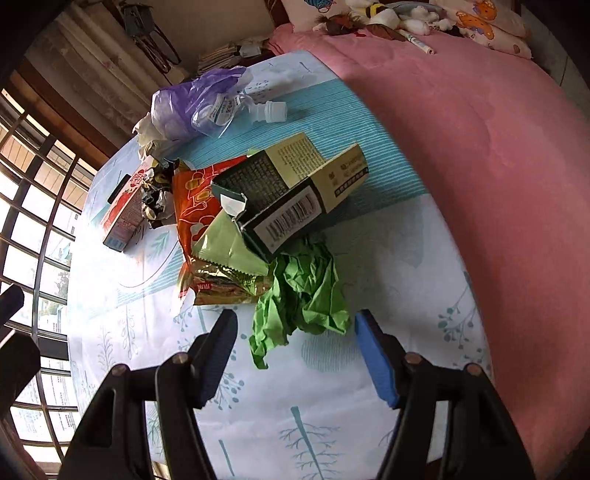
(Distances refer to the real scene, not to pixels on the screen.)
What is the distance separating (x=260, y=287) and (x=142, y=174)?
9.11 inches

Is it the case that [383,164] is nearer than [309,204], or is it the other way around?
[309,204]

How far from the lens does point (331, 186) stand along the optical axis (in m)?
0.129

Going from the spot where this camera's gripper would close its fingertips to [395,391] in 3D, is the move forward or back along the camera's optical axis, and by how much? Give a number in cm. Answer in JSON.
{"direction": "back", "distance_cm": 6.8}

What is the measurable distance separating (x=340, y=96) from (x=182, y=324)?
323 mm

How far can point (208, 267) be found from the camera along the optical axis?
0.169 meters

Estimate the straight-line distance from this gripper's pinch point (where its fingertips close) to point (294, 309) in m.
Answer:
0.005

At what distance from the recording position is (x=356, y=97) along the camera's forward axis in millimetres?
228

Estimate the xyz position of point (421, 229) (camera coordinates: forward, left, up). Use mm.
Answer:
(159, -100, 20)

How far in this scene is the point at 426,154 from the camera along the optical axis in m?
0.325

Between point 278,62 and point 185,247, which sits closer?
point 185,247

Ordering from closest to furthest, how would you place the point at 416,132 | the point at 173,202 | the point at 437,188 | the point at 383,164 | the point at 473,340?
the point at 473,340, the point at 383,164, the point at 173,202, the point at 437,188, the point at 416,132

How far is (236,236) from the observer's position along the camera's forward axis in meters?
0.168

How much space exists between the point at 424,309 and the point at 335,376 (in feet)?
0.263

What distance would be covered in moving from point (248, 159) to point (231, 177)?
1.9 centimetres

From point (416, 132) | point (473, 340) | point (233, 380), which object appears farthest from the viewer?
point (416, 132)

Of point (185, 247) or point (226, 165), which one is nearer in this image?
point (185, 247)

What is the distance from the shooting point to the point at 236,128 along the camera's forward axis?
0.241 meters

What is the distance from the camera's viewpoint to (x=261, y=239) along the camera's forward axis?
119 mm

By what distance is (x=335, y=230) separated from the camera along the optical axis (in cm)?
17.9

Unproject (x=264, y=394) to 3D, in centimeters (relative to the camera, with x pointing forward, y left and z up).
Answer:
(15.1, 2.4, -11.0)

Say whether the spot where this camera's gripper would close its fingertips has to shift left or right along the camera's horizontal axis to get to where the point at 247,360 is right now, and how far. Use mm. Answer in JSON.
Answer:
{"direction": "left", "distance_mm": 40}

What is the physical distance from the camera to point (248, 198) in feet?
0.489

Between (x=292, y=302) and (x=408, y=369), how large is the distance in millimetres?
79

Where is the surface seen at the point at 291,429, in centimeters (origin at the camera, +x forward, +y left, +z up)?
(13.6, 0.4, -13.5)

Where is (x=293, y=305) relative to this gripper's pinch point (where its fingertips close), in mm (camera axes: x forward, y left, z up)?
(3, 2, 6)

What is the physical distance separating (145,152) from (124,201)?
78mm
